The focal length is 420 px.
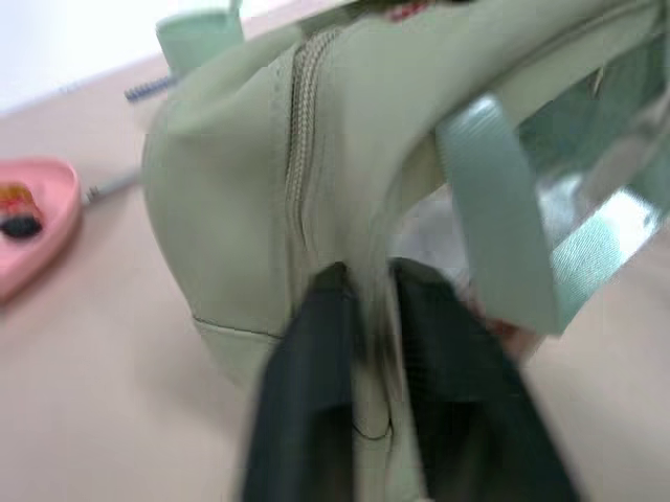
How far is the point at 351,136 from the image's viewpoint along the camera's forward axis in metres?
0.09

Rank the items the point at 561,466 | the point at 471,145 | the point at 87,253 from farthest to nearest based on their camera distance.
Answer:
the point at 87,253
the point at 471,145
the point at 561,466

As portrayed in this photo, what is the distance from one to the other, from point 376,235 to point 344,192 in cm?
1.7

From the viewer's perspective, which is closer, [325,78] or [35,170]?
[325,78]

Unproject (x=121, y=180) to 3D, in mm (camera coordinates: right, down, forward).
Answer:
(-185, -62, 356)

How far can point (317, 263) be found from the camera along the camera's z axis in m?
0.11

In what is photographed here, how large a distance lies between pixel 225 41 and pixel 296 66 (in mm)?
270

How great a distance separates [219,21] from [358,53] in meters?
0.33

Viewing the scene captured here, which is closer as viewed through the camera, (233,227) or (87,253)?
(233,227)

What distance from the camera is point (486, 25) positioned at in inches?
3.22

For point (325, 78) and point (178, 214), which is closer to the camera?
point (325, 78)

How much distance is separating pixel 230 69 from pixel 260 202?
0.128ft

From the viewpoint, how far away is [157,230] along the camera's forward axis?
13.1 centimetres

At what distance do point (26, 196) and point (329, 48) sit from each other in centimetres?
32.4

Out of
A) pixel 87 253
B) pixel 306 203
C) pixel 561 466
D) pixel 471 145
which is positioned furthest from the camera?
pixel 87 253

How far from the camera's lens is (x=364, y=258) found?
3.49 inches

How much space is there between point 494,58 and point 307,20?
72mm

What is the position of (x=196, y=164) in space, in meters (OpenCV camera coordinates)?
(-0.039, -0.024, 0.115)

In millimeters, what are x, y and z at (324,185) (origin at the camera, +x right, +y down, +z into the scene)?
(-3, -16, 102)

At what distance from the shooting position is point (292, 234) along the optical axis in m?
0.11

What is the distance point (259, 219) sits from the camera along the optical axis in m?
0.12

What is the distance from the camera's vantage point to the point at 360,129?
9.1 centimetres

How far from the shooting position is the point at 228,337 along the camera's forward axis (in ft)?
0.48
